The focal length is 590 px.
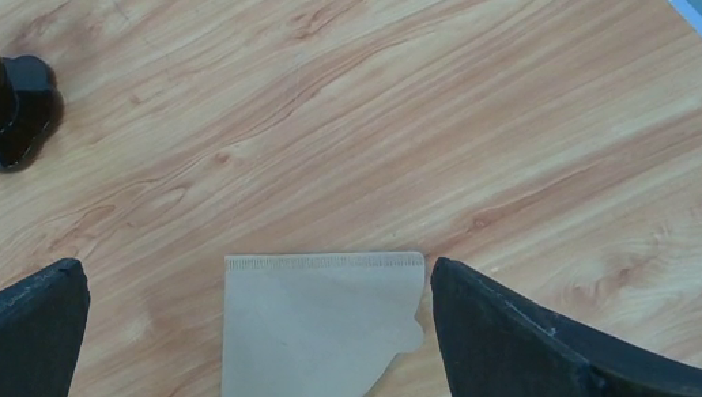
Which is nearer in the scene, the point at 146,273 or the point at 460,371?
the point at 460,371

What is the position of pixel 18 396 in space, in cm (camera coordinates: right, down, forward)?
(-6.1, 3.7, 9.9)

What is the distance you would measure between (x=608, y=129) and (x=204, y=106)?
0.780 ft

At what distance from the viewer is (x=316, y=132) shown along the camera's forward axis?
360 mm

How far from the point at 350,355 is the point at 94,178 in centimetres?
20.9

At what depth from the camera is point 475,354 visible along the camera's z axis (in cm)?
12.2

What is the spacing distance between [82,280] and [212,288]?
0.206 metres

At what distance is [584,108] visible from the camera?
1.106ft

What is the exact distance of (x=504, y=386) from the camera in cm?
10.8

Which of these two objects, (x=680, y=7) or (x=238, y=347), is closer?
(x=238, y=347)

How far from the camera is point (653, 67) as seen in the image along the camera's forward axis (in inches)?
13.30

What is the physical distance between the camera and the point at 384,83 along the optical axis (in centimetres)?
36.2

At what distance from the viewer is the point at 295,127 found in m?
0.363

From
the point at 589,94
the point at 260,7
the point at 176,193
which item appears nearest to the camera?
the point at 589,94

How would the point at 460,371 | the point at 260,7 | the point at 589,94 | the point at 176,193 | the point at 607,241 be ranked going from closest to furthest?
the point at 460,371
the point at 607,241
the point at 589,94
the point at 176,193
the point at 260,7

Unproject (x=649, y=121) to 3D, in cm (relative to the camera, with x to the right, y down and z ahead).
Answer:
(15.3, -4.0, 32.9)

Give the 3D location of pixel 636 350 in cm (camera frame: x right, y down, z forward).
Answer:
(4.3, 2.3, 9.6)

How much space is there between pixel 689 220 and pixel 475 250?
0.329 feet

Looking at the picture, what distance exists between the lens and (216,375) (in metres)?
0.327

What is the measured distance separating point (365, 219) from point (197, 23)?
0.617 feet

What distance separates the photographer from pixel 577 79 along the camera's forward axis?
34.3 cm

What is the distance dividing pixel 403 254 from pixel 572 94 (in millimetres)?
127

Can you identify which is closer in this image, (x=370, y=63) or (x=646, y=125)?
(x=646, y=125)
